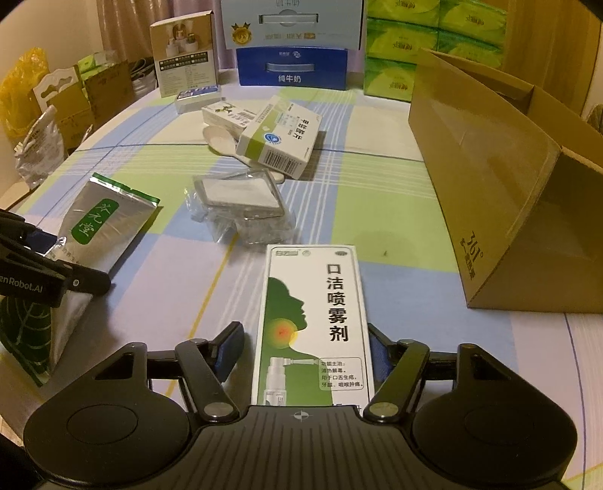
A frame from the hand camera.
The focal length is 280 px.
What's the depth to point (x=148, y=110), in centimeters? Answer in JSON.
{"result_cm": 46.6}
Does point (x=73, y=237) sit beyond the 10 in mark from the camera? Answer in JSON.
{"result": false}
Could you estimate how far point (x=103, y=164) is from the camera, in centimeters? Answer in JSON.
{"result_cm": 33.5}
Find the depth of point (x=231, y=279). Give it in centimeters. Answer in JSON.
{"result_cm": 19.8}
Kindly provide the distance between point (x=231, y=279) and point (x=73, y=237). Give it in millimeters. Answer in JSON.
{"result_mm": 138}
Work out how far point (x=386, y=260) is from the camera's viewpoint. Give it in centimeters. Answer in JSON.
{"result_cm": 21.0}
